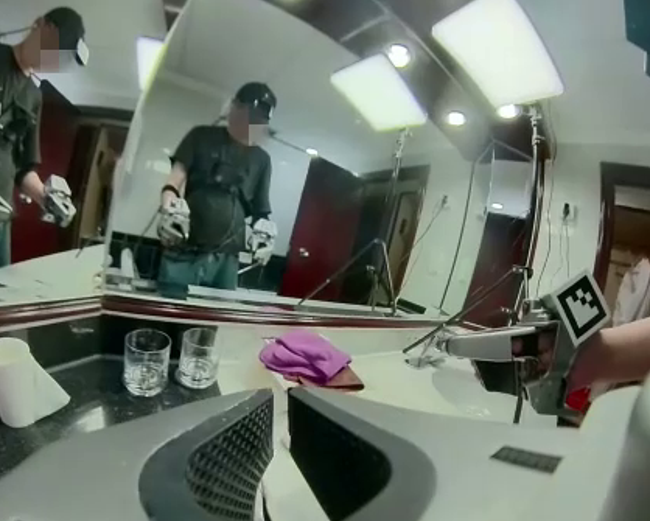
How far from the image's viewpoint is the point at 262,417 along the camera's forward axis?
83 millimetres

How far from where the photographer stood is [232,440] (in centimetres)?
6.3

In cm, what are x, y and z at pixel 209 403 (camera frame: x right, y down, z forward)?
(-4.5, 5.8, 7.7)

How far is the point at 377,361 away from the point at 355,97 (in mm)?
1121

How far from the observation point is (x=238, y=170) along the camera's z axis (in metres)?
0.990

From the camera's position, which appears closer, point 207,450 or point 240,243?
point 207,450

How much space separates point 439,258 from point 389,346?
1036 mm

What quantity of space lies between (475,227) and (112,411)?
6.280 feet

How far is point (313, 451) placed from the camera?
7.8cm

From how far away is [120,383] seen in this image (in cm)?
27.1

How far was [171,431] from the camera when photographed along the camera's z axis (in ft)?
0.171

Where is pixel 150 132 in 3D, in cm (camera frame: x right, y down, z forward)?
(-118.1, -92.8, 123.9)

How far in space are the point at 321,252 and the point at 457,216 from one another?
1.169m

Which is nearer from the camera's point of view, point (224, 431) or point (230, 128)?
point (224, 431)

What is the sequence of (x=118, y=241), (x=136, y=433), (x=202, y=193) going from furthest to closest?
(x=118, y=241)
(x=202, y=193)
(x=136, y=433)

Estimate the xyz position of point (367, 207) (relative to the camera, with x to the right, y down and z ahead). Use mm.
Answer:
(444, -542, 2411)

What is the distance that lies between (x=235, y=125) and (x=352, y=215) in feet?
5.168

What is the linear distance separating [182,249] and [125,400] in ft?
2.622

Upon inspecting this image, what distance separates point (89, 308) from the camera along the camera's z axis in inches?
10.73

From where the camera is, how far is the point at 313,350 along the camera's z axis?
0.446 m

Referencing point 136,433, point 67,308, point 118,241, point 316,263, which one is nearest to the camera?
point 136,433

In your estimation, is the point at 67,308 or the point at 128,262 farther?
the point at 128,262

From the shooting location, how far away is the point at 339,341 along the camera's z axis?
666 mm
